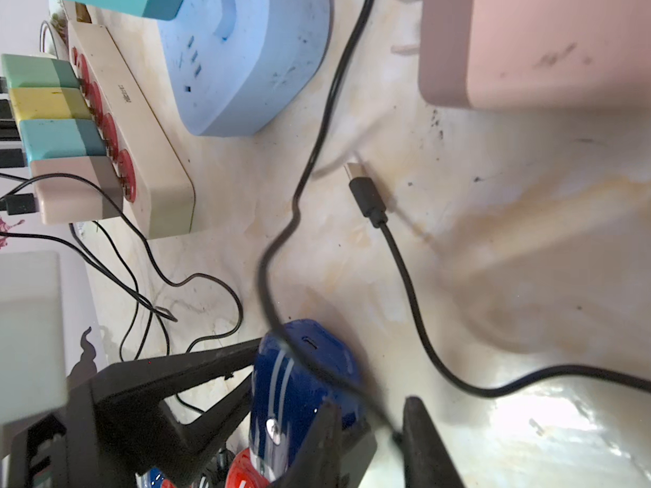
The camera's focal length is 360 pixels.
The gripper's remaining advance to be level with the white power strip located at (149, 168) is 7.0 inches.
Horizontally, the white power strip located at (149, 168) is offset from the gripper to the left.
